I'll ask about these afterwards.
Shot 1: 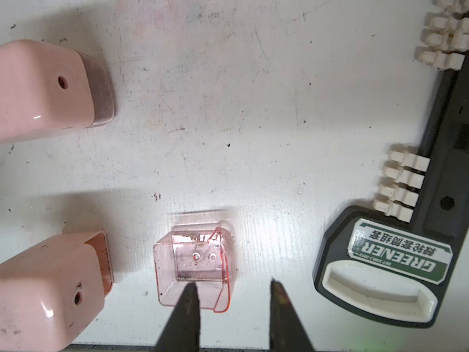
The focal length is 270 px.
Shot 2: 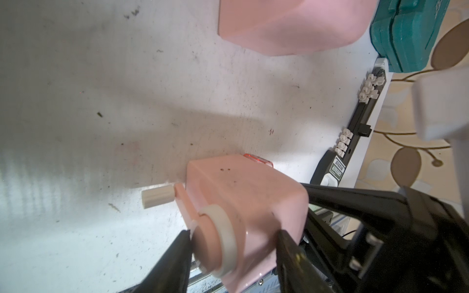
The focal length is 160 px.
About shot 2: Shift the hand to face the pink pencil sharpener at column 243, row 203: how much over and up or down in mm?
5 to the right / 21 up
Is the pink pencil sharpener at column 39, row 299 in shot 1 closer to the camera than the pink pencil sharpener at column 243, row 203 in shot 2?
no
